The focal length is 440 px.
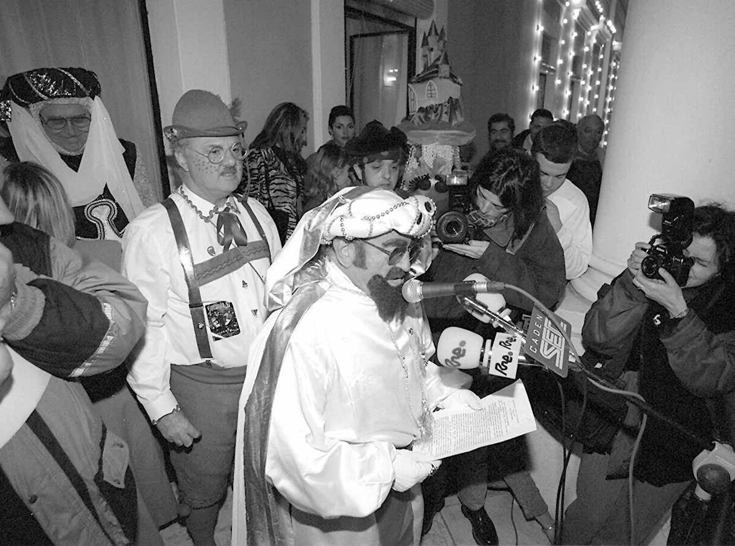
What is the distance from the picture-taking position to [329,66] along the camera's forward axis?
18.0ft

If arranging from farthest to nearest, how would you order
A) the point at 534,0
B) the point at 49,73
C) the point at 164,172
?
the point at 534,0 > the point at 164,172 > the point at 49,73

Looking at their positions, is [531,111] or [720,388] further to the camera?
[531,111]

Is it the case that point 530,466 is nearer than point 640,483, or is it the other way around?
point 640,483

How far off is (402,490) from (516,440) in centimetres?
151

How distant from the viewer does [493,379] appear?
99.8 inches

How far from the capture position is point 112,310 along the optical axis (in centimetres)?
153

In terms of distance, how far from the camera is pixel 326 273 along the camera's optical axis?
163 cm

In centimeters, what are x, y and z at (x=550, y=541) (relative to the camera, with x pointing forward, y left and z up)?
(267, -111, -162)

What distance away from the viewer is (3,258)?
114 cm

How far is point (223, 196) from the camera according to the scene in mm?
2125

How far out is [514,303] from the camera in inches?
86.7

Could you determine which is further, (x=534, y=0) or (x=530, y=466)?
(x=534, y=0)

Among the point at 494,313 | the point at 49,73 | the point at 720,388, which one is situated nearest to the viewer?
the point at 494,313

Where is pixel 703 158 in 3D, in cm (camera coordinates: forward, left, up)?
(203, -155, 52)

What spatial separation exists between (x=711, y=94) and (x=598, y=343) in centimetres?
121

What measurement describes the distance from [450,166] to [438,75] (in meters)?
1.40

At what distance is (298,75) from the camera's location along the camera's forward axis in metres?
5.17

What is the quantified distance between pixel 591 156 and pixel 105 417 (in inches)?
191

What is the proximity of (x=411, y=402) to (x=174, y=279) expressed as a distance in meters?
1.17

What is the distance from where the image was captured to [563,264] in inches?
91.7

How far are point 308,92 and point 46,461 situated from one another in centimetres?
489

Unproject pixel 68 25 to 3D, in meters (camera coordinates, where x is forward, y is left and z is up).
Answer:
(3.22, 2.17, 1.80)
